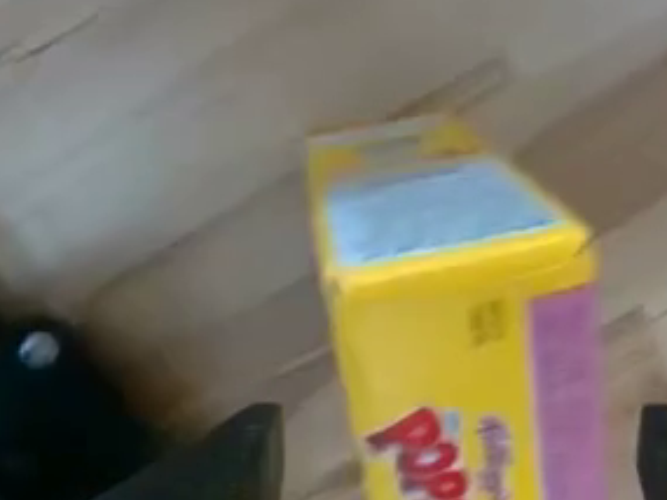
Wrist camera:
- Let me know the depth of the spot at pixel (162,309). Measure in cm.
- approx. 24.5 cm
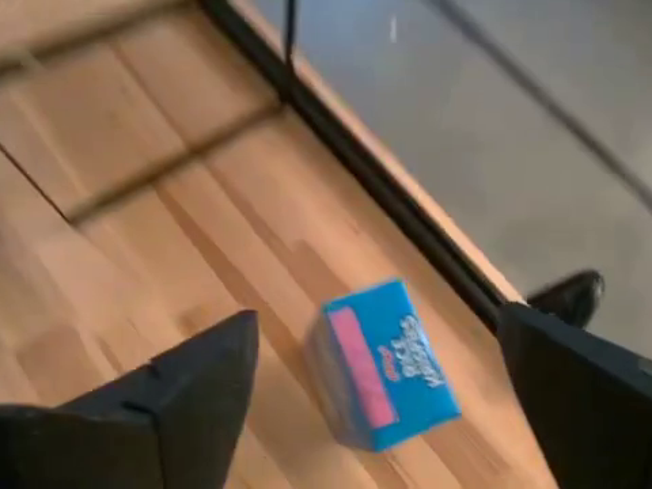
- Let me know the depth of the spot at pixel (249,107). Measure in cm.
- approx. 39.1 cm
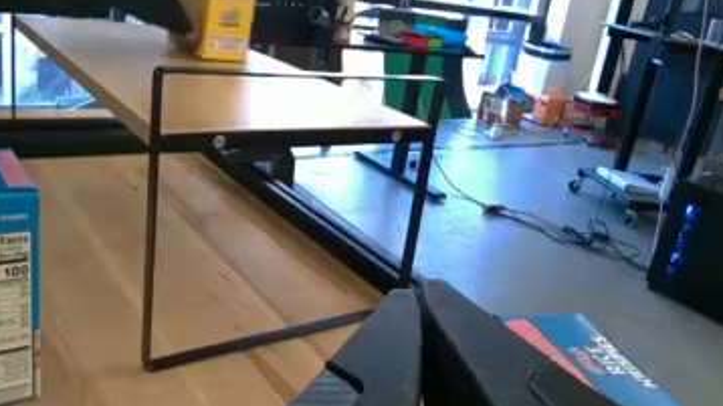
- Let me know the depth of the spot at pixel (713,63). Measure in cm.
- approx. 274.9 cm
